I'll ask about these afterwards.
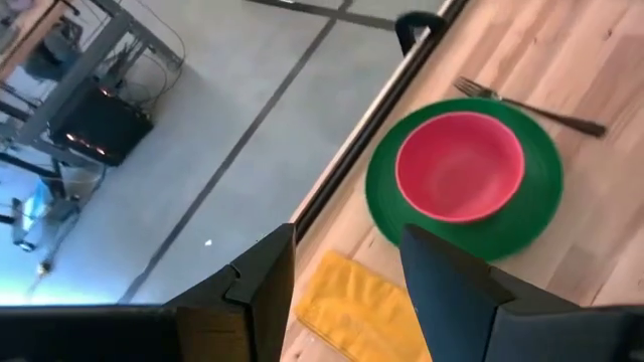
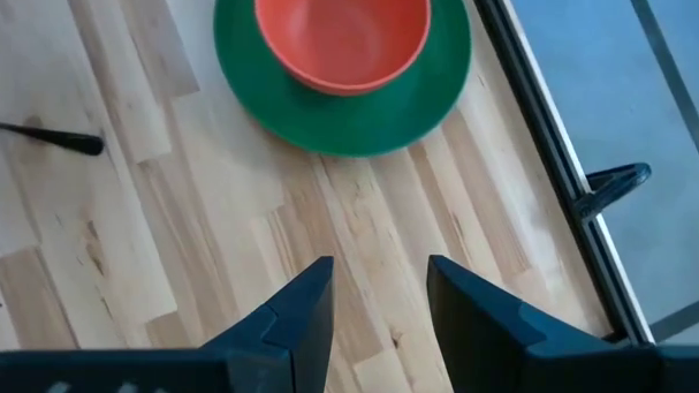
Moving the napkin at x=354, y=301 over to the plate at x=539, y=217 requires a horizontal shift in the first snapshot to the right.
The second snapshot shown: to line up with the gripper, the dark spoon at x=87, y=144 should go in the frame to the right.
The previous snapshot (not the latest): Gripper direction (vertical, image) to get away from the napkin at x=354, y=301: up.
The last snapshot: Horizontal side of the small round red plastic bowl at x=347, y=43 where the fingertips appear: right
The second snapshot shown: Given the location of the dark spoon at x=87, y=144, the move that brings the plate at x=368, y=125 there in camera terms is 0.27 meters left, 0.03 meters down and 0.03 meters back.
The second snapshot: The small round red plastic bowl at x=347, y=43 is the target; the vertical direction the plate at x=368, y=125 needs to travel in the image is up.
